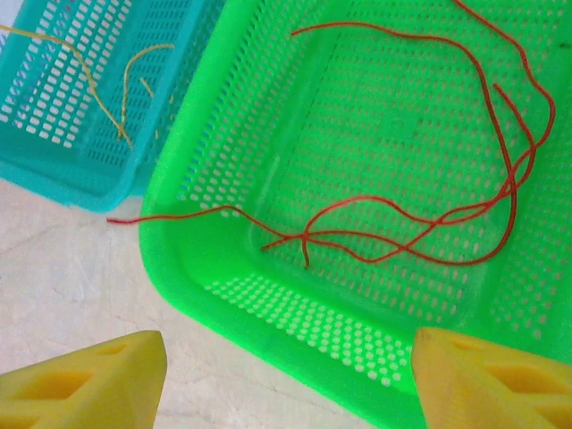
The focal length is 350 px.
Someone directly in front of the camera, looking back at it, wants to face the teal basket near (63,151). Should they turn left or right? right
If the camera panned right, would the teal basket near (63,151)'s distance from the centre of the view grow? yes
